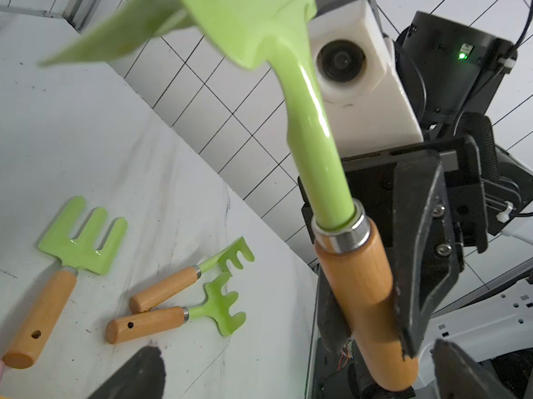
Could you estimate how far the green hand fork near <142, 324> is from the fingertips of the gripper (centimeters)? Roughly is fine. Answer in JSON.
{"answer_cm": 28}
